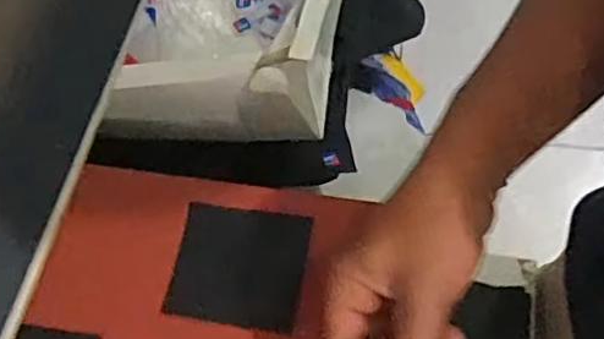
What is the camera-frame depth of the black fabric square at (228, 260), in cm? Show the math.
Edges: (177, 255), (303, 277)
True size across the view ~ 9.7 cm
Size in pixels = sqrt((303 - 177)**2 + (277 - 255)**2) = 128 px
Focal length ~ 720 px
Distance = focal length * true size / size in pixels = 720 * 9.7 / 128 = 54.6 cm
